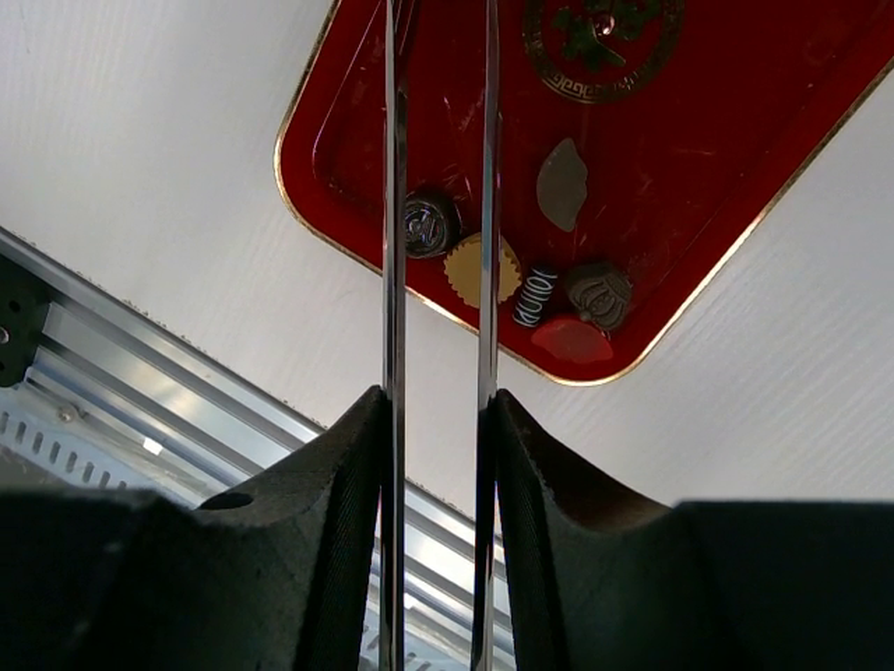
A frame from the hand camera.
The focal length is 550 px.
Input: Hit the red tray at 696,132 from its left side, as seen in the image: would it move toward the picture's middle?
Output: No.
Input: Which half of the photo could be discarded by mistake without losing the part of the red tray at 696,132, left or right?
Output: Left.
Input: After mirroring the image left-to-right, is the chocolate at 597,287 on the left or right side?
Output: Left.
